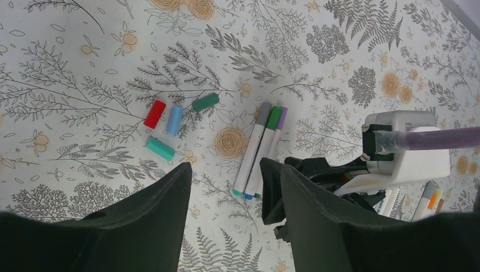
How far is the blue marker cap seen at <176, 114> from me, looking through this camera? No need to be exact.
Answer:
10 inches
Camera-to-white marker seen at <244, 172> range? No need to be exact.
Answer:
12 inches
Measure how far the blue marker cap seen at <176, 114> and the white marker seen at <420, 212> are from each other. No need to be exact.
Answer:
18 inches
